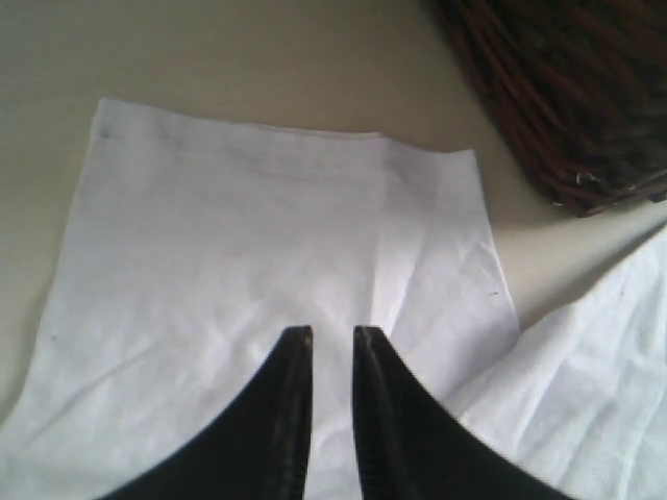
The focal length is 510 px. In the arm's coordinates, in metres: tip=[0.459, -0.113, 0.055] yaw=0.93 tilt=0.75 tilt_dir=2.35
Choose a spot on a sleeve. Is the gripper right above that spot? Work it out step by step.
Sleeve: at (272, 230)
Where the gripper would land: (306, 390)
Gap right in the image: about -0.016 m
Gap up in the image: about 0.064 m
Image right, in the arm's axes = (cos(yaw), sin(yaw)) = (cos(0.93), sin(0.93)) = (0.598, 0.802)
Image up, in the arm's axes = (-sin(yaw), cos(yaw)) = (-0.802, 0.598)
Move = gap right * image right + gap up * image up = -0.016 * (0.598, 0.802) + 0.064 * (-0.802, 0.598) = (-0.061, 0.025) m
Target = tip + move = (0.459, -0.113) + (-0.061, 0.025) = (0.398, -0.088) m
Distance to move = sqrt((-0.061)^2 + 0.025^2) = 0.066 m
Lined up (within 0.02 m)? 0.066 >= 0.02, so no
